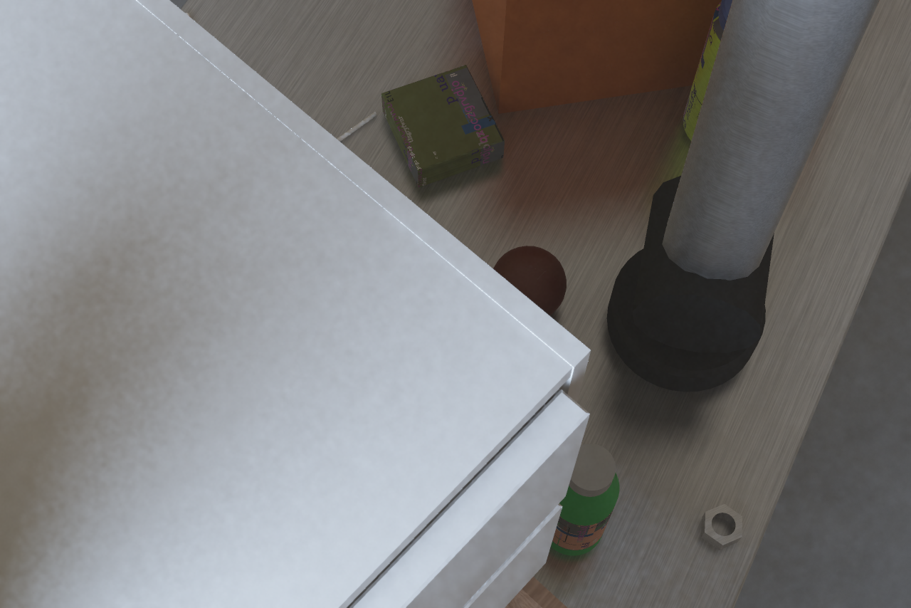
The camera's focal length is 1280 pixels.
Question: Estimate depth: the bottle at pixel column 587, row 502.
Answer: ~79.7 centimetres.

Question: Along the viewing direction, how far away is the ball at pixel column 534, row 275?
Answer: ~92.1 centimetres.

Question: Depth of pixel column 631, row 323 from the viewer?
Answer: ~92.9 centimetres.

Question: What distance is the box at pixel column 443, row 125 from the camera at?
Answer: ~101.0 centimetres.

